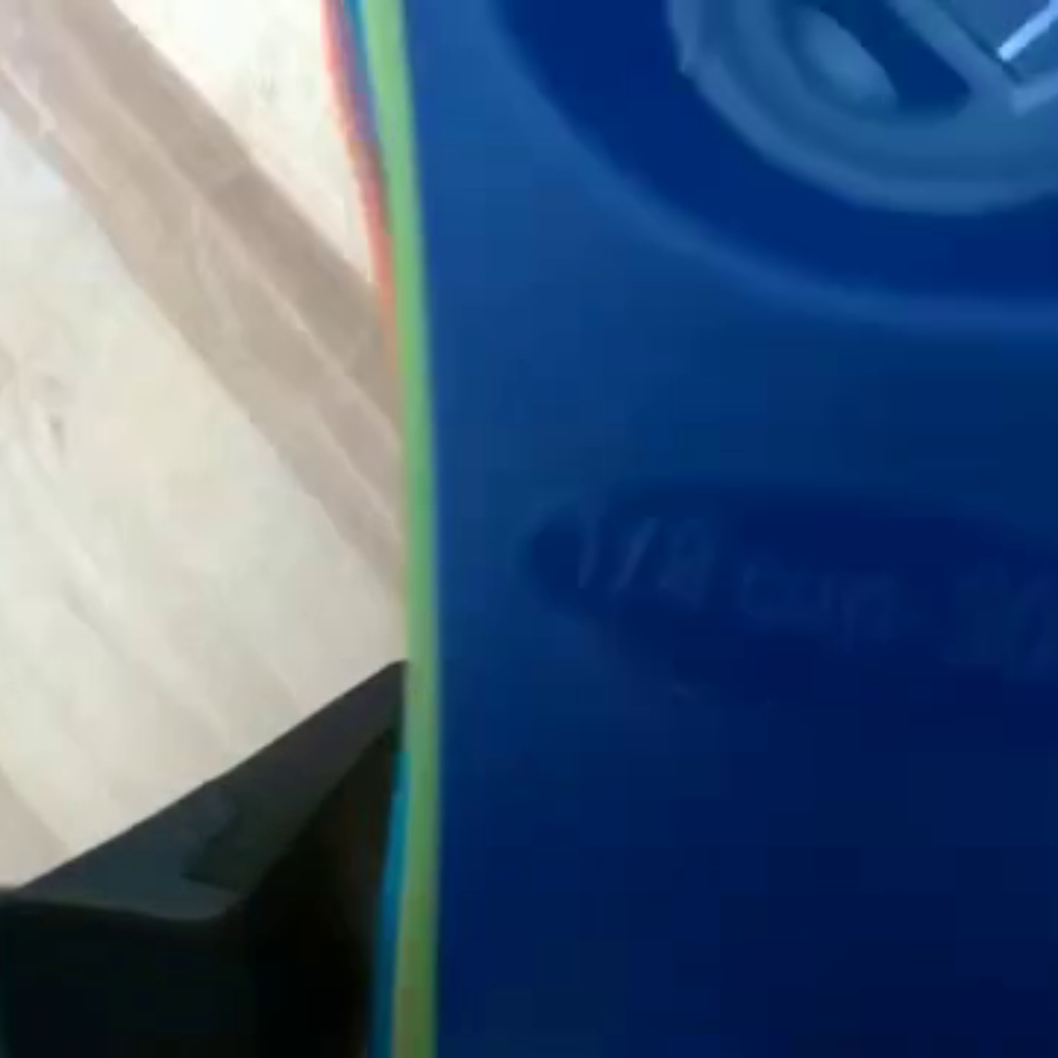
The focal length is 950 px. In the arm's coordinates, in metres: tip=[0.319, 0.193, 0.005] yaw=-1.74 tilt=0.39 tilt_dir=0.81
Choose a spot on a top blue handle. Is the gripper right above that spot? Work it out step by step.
Top blue handle: pixel (827, 615)
Going straight down, the gripper lands at: (628, 697)
Error right in the picture ≈ 0.022 m
Error up in the picture ≈ 0.023 m
Picture right, in the arm's axes = (cos(yaw), sin(yaw)) = (cos(-1.74), sin(-1.74)) = (-0.168, -0.986)
Picture up, in the arm's axes = (-sin(yaw), cos(yaw)) = (0.986, -0.168)
Move = error right × picture right + error up × picture up = 0.022 × (-0.168, -0.986) + 0.023 × (0.986, -0.168) = (0.019, -0.026) m
Goal = tip + move = (0.319, 0.193) + (0.019, -0.026) = (0.338, 0.167) m
Distance to move = √(0.019² + (-0.026)²) = 0.032 m
Lined up (within 0.02 m)? 0.032 ≥ 0.02, so no
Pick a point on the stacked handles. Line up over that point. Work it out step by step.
Stacked handles: pixel (471, 733)
Going straight down, the gripper lands at: (628, 697)
Error right in the picture ≈ 0.004 m
Error up in the picture ≈ 0.015 m (measured in the arm's xy plane; from this camera angle, the point appears below the landing spot)
Picture right, in the arm's axes = (cos(yaw), sin(yaw)) = (cos(-1.74), sin(-1.74)) = (-0.168, -0.986)
Picture up, in the arm's axes = (-sin(yaw), cos(yaw)) = (0.986, -0.168)
Move = error right × picture right + error up × picture up = 0.004 × (-0.168, -0.986) + 0.015 × (0.986, -0.168) = (0.014, -0.006) m
Goal = tip + move = (0.319, 0.193) + (0.014, -0.006) = (0.333, 0.187) m
Distance to move = √(0.014² + (-0.006)²) = 0.015 m
Lined up to begin with (within 0.02 m)? 0.015 < 0.02, so yes
